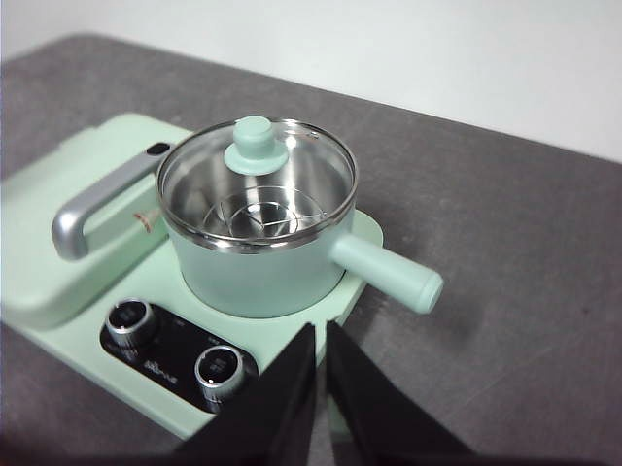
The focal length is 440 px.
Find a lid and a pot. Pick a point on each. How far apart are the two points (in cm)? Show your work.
Lid: pixel (254, 184), depth ≈ 36.8 cm
Pot: pixel (286, 208), depth ≈ 38.6 cm
Offset across the image ≈ 3.2 cm
Depth offset = 38.6 − 36.8 = 1.8 cm
Distance = √(offset across the image² + depth offset²) = √(3.2² + 1.8²) = 3.7 cm
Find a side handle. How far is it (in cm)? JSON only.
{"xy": [68, 223], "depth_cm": 33.4}
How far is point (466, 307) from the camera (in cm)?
42.8
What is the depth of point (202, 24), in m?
0.787
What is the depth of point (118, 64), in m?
0.801
